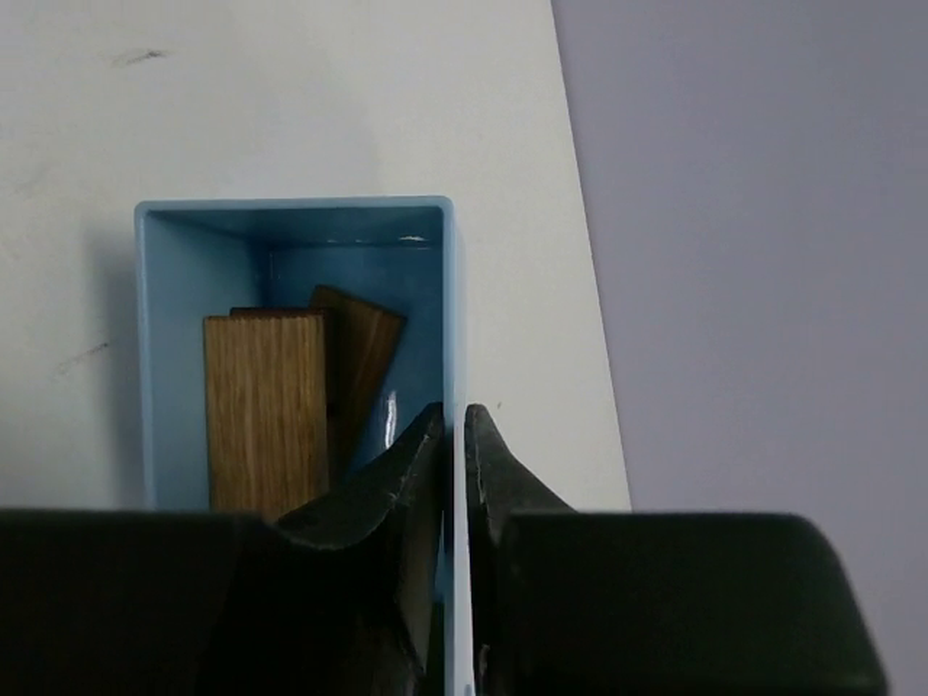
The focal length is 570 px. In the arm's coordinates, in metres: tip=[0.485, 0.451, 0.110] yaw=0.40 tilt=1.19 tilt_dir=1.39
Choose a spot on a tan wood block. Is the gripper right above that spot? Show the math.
Tan wood block: pixel (264, 406)
Going straight down, the gripper lands at: (369, 409)
Offset right in the picture ≈ -0.032 m
Offset up in the picture ≈ 0.003 m
Picture right, in the arm's axes = (cos(yaw), sin(yaw)) = (cos(0.40), sin(0.40)) = (0.921, 0.389)
Picture up, in the arm's axes = (-sin(yaw), cos(yaw)) = (-0.389, 0.921)
Move = offset right × picture right + offset up × picture up = -0.032 × (0.921, 0.389) + 0.003 × (-0.389, 0.921) = (-0.031, -0.010) m
Goal = tip + move = (0.485, 0.451) + (-0.031, -0.010) = (0.454, 0.441) m
Distance to move = √((-0.031)² + (-0.010)²) = 0.033 m
Lined up (within 0.02 m)? 0.033 ≥ 0.02, so no
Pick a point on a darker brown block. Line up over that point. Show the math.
Darker brown block: pixel (363, 355)
Going straight down, the gripper lands at: (369, 409)
Offset right in the picture ≈ -0.004 m
Offset up in the picture ≈ 0.016 m
Picture right, in the arm's axes = (cos(yaw), sin(yaw)) = (cos(0.40), sin(0.40)) = (0.921, 0.389)
Picture up, in the arm's axes = (-sin(yaw), cos(yaw)) = (-0.389, 0.921)
Move = offset right × picture right + offset up × picture up = -0.004 × (0.921, 0.389) + 0.016 × (-0.389, 0.921) = (-0.010, 0.013) m
Goal = tip + move = (0.485, 0.451) + (-0.010, 0.013) = (0.475, 0.464) m
Distance to move = √((-0.010)² + 0.013²) = 0.016 m
Lined up to begin with (within 0.02 m)? 0.016 < 0.02, so yes
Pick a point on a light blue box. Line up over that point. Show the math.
Light blue box: pixel (297, 218)
Going straight down, the gripper lands at: (369, 409)
Offset right in the picture ≈ -0.031 m
Offset up in the picture ≈ 0.050 m
Picture right, in the arm's axes = (cos(yaw), sin(yaw)) = (cos(0.40), sin(0.40)) = (0.921, 0.389)
Picture up, in the arm's axes = (-sin(yaw), cos(yaw)) = (-0.389, 0.921)
Move = offset right × picture right + offset up × picture up = -0.031 × (0.921, 0.389) + 0.050 × (-0.389, 0.921) = (-0.048, 0.034) m
Goal = tip + move = (0.485, 0.451) + (-0.048, 0.034) = (0.437, 0.485) m
Distance to move = √((-0.048)² + 0.034²) = 0.059 m
Lined up to begin with (within 0.02 m)? 0.059 ≥ 0.02, so no
